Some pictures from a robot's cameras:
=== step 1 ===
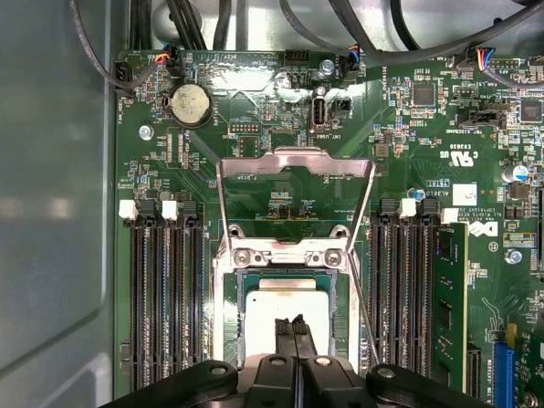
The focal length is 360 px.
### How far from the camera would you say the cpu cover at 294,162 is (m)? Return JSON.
{"answer_m": 0.137}

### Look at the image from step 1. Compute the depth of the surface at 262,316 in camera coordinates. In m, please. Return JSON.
{"answer_m": 0.178}

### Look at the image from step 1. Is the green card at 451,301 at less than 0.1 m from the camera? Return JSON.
{"answer": false}

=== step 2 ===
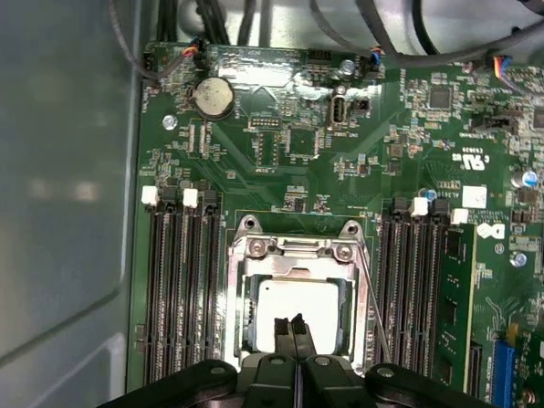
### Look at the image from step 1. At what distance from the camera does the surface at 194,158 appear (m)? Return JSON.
{"answer_m": 0.189}

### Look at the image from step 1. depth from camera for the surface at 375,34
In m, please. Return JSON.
{"answer_m": 0.205}

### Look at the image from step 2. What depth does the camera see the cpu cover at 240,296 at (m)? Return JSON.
{"answer_m": 0.193}

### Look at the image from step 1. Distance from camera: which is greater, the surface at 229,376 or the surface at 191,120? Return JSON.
{"answer": "surface at 191,120"}

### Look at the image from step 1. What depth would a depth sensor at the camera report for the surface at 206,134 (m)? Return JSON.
{"answer_m": 0.190}

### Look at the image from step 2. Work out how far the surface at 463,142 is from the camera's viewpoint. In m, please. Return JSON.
{"answer_m": 0.198}

